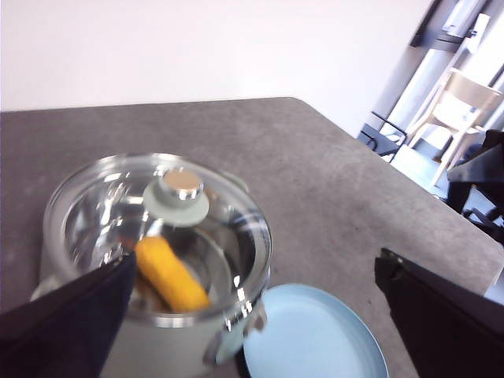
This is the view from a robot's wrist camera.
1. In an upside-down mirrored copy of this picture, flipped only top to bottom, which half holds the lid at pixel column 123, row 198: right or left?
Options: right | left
left
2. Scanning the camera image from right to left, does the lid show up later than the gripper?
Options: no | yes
yes
